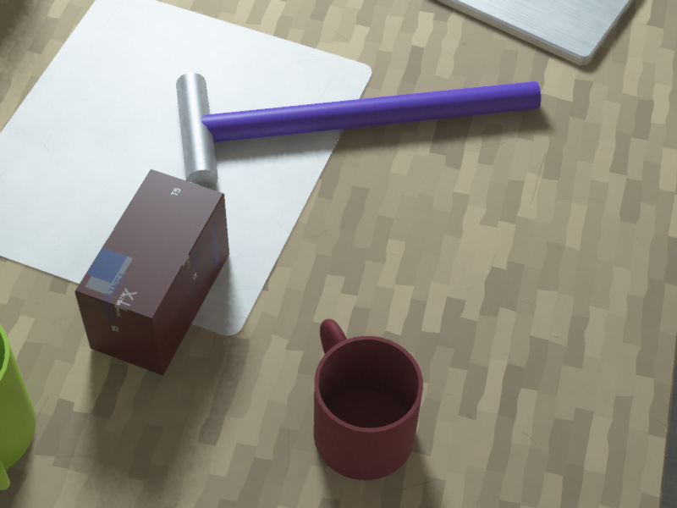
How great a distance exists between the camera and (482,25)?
1184mm

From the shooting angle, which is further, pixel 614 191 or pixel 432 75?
pixel 432 75

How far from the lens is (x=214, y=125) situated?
107.4 centimetres

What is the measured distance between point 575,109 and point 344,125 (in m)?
0.213

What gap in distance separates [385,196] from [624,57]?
0.919 feet

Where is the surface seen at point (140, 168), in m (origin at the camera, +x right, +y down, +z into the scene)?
(-0.170, -0.073, 1.076)

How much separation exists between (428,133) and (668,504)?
3.261 ft

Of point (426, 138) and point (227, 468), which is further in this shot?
point (426, 138)

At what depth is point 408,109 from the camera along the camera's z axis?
1.092m

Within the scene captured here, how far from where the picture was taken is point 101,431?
0.935 meters

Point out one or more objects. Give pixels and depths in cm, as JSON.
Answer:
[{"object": "hammer", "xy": [327, 116], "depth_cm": 108.4}, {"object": "mug", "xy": [366, 400], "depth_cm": 95.0}]

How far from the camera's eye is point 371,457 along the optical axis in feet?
2.906

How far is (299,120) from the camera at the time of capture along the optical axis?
108.2 centimetres

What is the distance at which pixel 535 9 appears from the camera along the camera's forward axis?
3.873 feet

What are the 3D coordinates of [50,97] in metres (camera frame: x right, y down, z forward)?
(-0.258, -0.140, 1.119)

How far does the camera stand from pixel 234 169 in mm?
1077

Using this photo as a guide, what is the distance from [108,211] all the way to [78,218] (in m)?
0.026

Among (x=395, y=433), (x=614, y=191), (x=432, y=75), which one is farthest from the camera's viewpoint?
(x=432, y=75)
